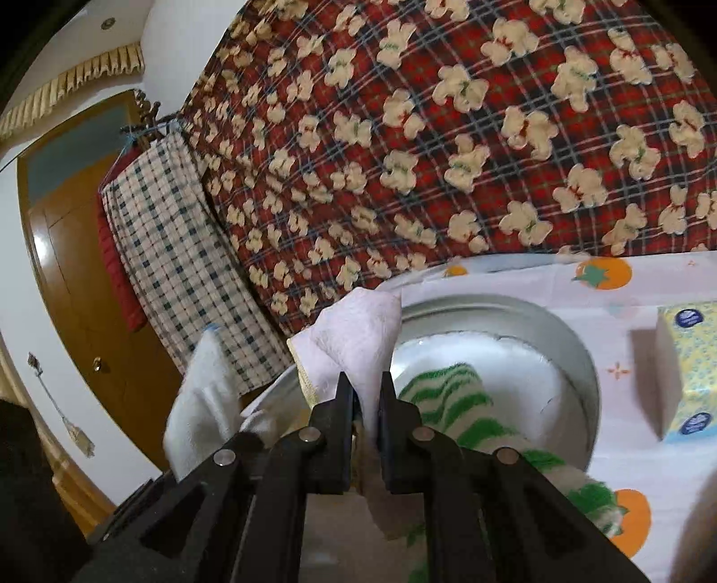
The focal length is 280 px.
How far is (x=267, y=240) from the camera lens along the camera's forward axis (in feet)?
2.518

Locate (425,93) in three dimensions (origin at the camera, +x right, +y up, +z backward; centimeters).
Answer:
(8.5, 28.8, -27.9)

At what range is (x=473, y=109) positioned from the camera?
0.259 metres

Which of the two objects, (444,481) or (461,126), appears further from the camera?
(461,126)

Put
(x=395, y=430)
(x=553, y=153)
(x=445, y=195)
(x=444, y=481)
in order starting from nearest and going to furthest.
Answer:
(x=444, y=481)
(x=395, y=430)
(x=553, y=153)
(x=445, y=195)

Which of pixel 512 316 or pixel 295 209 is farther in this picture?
pixel 295 209

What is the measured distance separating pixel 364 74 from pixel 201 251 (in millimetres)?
721

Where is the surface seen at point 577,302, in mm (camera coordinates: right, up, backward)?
(249, 8, -245)

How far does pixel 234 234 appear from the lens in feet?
2.606

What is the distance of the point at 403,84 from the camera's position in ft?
0.930

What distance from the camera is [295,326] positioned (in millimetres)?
854

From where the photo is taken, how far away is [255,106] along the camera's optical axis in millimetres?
458

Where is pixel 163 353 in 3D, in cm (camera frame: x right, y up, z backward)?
(-72.3, -15.9, -80.6)

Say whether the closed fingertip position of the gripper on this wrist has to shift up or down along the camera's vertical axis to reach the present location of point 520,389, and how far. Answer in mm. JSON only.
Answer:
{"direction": "down", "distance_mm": 28}

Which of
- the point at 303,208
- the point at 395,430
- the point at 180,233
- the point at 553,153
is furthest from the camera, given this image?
the point at 180,233

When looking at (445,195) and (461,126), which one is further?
(445,195)

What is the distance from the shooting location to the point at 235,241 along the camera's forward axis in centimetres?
80.3

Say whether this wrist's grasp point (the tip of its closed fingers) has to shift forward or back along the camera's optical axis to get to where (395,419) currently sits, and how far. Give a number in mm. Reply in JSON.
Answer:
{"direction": "back", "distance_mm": 44}

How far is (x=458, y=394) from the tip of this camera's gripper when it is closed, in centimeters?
5.7

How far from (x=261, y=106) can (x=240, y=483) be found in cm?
65.5

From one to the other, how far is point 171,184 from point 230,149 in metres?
0.302

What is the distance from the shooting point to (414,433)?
0.075m

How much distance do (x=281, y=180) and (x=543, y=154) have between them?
51.0 cm

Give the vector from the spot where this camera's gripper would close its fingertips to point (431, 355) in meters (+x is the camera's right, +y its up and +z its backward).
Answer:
(0.072, -0.012, -0.149)

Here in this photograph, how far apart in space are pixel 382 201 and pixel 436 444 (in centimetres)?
43.7

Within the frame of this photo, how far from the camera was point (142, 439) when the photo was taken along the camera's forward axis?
26.54 inches

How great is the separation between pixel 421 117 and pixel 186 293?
83.8 cm
